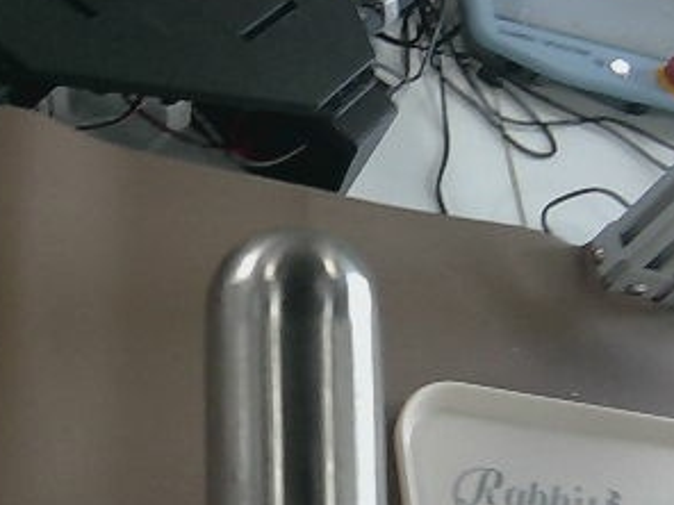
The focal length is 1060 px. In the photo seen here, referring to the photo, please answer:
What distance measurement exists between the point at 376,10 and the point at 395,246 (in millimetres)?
307

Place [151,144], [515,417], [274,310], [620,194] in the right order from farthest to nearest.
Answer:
1. [620,194]
2. [151,144]
3. [515,417]
4. [274,310]

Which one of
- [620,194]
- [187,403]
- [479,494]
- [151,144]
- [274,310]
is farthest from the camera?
[620,194]

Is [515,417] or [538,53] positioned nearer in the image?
[515,417]

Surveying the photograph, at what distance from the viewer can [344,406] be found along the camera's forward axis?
0.110 metres

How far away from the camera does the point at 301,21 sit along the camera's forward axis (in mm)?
600

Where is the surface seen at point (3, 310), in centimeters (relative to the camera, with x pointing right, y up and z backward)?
(-14.1, -2.5, -43.9)

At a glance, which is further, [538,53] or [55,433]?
[538,53]

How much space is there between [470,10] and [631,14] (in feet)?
0.523

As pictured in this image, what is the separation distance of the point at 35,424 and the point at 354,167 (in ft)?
0.831

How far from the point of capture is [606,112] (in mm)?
878

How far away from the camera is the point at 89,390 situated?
435mm

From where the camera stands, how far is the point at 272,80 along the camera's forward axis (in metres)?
0.562

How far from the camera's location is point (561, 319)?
566 millimetres

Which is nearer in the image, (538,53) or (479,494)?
(479,494)

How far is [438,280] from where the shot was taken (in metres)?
0.548

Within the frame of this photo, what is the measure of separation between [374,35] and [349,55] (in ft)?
0.766

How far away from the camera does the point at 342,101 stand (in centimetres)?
58.4

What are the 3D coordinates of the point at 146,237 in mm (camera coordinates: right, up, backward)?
(-89, 7, -491)

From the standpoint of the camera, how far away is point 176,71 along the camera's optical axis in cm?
53.8

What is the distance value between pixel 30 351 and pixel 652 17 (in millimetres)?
680

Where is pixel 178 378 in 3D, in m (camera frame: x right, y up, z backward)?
(-0.068, -0.055, -0.455)

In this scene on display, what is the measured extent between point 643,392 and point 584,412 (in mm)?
51
